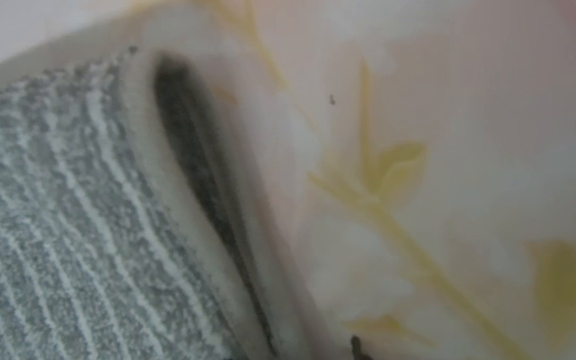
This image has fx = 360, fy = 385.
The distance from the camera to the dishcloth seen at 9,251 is 11 cm.
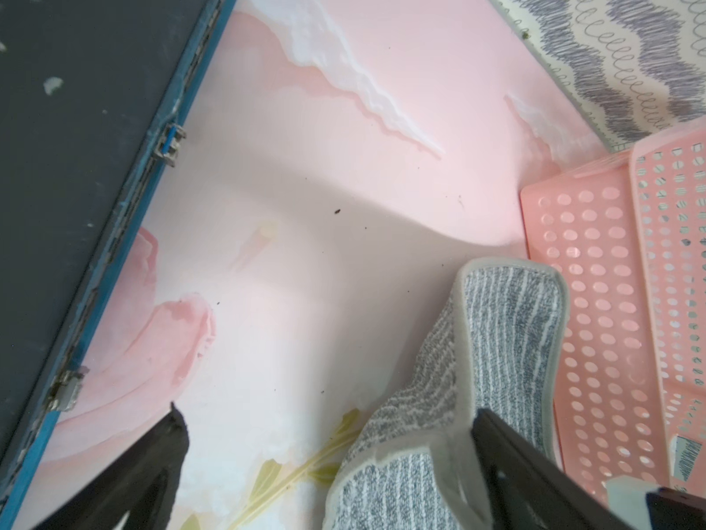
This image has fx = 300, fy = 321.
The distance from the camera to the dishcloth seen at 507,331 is 25 cm.
